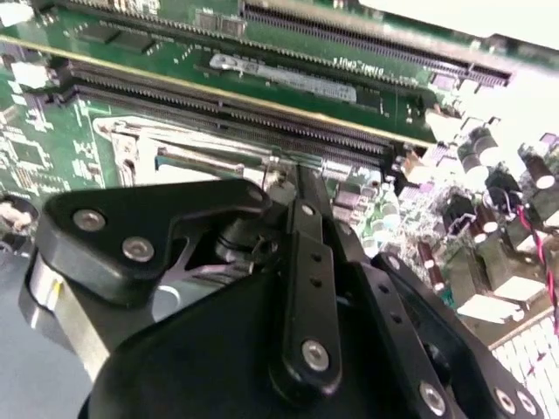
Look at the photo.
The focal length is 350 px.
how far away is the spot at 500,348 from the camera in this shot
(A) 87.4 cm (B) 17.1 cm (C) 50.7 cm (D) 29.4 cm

B

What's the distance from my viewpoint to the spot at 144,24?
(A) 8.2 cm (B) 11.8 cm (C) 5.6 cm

B

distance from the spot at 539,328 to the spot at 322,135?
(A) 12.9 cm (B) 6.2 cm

A

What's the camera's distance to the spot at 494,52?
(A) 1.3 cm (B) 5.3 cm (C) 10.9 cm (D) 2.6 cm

C

